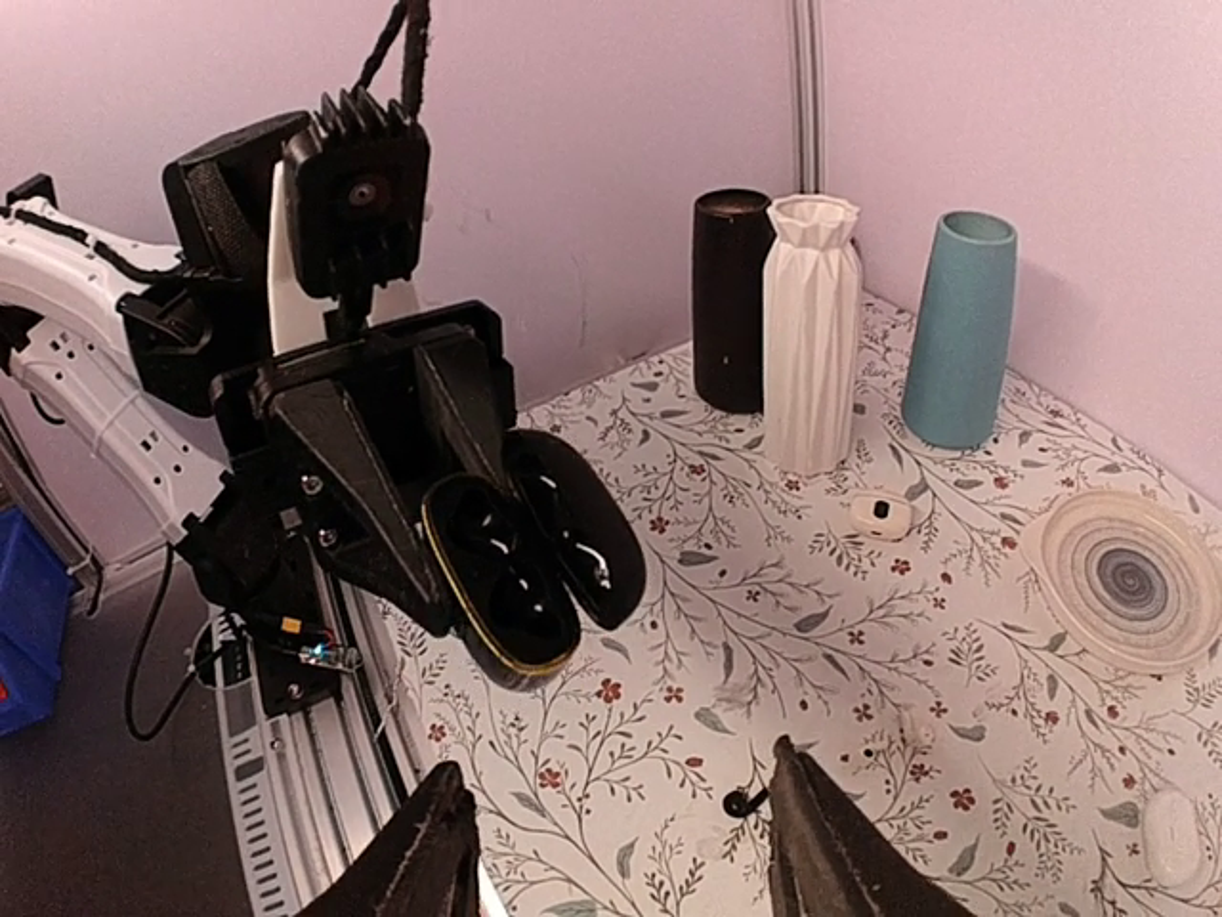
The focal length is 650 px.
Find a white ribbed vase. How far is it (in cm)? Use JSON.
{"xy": [812, 272], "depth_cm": 45.1}
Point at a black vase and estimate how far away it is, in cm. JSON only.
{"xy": [732, 237], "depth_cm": 53.7}
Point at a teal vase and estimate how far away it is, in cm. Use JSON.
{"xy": [957, 371], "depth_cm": 51.7}
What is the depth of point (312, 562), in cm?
54.6
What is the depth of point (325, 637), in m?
0.47
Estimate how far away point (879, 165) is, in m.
0.70
